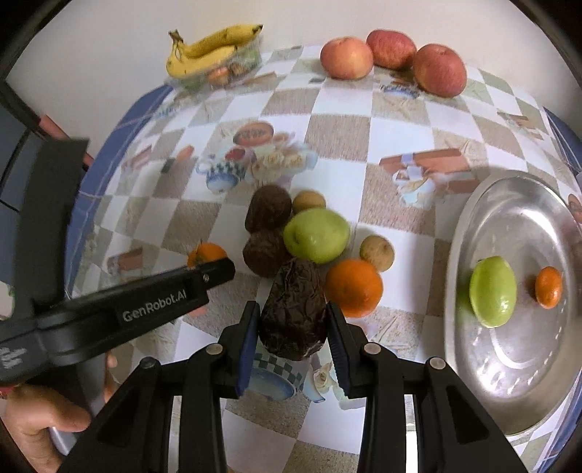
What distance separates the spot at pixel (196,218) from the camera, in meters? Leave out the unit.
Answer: 0.220
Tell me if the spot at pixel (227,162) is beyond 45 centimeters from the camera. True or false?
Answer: False
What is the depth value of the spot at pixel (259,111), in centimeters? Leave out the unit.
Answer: 24.5
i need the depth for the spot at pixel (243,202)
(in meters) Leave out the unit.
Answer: 0.210
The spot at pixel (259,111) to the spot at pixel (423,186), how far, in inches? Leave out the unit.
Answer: 8.4
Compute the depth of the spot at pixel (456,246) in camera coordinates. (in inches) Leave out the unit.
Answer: 4.6
